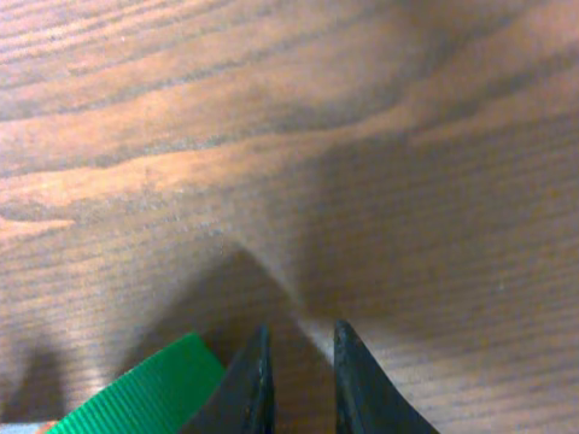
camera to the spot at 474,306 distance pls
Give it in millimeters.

135 mm

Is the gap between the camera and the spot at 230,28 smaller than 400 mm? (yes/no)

yes

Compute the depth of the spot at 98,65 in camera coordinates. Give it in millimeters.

166 mm

